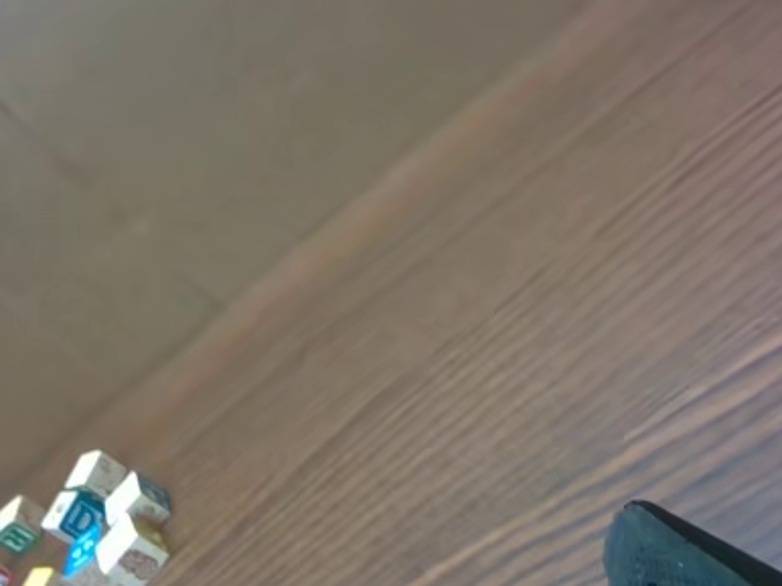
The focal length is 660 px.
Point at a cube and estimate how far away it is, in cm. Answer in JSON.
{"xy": [130, 548], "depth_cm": 39.6}
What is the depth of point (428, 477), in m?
0.31
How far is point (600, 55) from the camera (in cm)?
45.9
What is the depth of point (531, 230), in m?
0.38
